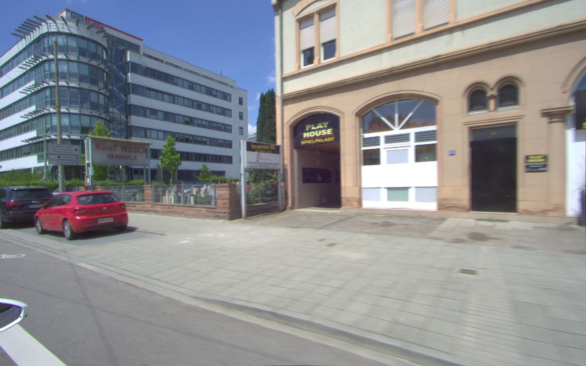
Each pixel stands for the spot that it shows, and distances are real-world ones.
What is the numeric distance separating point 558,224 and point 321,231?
613 centimetres

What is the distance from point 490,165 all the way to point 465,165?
2.25 feet

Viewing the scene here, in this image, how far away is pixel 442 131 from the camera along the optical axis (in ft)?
31.1

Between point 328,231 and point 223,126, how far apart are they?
183ft

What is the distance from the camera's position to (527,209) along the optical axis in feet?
27.0

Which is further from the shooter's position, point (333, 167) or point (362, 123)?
point (333, 167)

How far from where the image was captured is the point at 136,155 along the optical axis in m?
22.1

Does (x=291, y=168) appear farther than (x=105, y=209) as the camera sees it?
Yes

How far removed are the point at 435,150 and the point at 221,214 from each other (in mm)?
7933

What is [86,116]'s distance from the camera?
123ft

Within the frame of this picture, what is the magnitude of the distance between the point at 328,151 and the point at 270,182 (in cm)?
366

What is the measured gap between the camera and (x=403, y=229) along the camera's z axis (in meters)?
8.06

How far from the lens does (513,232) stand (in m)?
7.27

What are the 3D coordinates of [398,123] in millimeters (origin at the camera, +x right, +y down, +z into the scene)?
(3733, -2200, 10621)

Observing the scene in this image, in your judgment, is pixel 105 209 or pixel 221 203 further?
pixel 221 203

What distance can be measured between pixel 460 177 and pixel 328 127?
526cm

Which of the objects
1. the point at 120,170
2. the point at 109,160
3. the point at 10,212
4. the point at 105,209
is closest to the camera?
the point at 105,209

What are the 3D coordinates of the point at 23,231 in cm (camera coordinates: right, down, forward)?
(-1025, 155, 1139)

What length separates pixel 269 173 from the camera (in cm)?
1345

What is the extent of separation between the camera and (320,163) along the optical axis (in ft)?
49.5

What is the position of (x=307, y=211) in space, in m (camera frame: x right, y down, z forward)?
(0.61, 0.93, 12.64)

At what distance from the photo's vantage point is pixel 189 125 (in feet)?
176

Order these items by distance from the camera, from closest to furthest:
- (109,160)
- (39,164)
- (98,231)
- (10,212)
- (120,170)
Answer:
(98,231)
(10,212)
(109,160)
(39,164)
(120,170)
